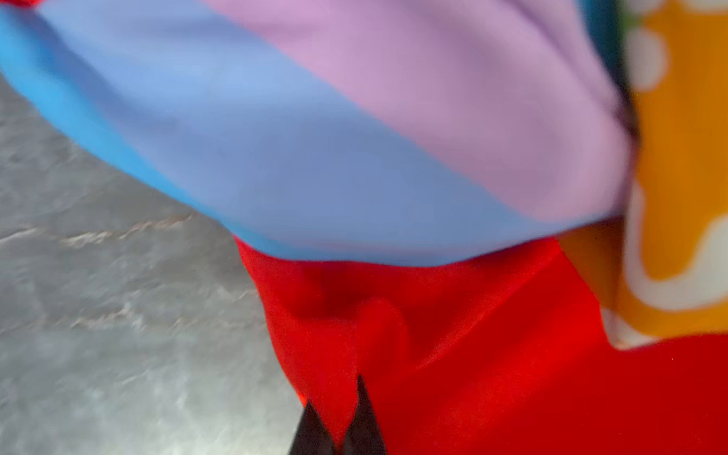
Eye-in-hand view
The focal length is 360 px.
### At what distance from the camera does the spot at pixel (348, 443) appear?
The depth is 7.5 cm.

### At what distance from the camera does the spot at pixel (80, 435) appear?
The depth is 12.8 cm.

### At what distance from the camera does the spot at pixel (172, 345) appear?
The depth is 12.9 cm.

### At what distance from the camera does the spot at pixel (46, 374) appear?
The depth is 12.3 cm.

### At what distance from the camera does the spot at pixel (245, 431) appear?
The depth is 13.8 cm.

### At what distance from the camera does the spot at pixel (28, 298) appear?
The depth is 11.8 cm.

